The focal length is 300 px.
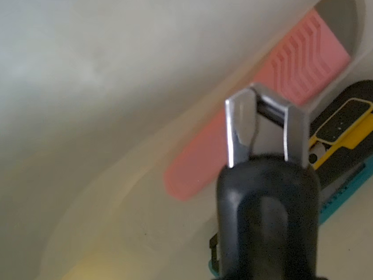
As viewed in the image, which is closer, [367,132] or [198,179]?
[367,132]

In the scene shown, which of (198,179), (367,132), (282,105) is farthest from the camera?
(198,179)

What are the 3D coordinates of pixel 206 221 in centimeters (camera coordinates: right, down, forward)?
(1.6, 5.4, 21.7)

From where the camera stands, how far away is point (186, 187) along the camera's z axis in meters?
0.205

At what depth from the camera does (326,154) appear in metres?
0.161

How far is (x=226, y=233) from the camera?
7.4 centimetres

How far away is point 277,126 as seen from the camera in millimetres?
74

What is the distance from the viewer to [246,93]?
0.075m

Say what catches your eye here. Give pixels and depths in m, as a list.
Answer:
- art knife [266,190]: 0.068 m
- yellow-and-black cutter [358,126]: 0.151 m

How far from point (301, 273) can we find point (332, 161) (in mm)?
109

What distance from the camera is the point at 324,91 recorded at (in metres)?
0.164

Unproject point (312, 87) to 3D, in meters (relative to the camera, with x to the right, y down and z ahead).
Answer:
(0.074, -0.029, 0.163)

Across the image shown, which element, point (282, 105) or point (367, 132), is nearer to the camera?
point (282, 105)

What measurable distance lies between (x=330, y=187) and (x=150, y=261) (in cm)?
14.6

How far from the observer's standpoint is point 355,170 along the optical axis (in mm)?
167

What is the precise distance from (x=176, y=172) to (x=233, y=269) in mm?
132

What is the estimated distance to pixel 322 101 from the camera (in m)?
0.166

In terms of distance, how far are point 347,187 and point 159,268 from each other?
15.2 cm
